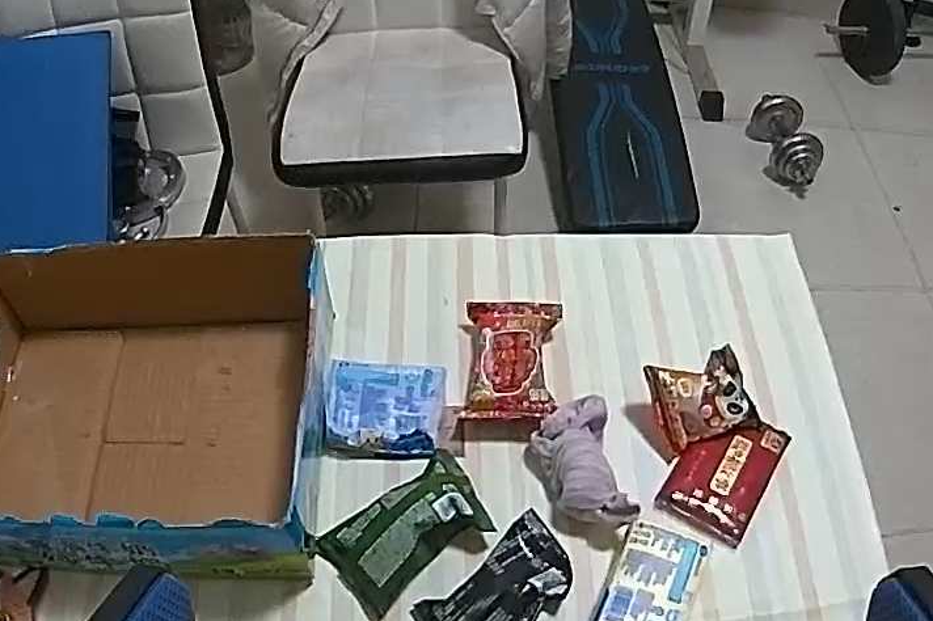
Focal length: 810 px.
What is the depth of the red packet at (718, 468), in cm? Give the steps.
Physical size ≈ 7.2 cm
Edges: (683, 451), (764, 492)
Apparent size = √((764 − 683)² + (492 − 451)²) = 91 px
Distance = focal length × physical size / apparent size = 810 × 7.2 / 91 = 64.1 cm
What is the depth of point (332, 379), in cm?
61.2
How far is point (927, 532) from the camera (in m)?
1.288
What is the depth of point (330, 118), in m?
1.269
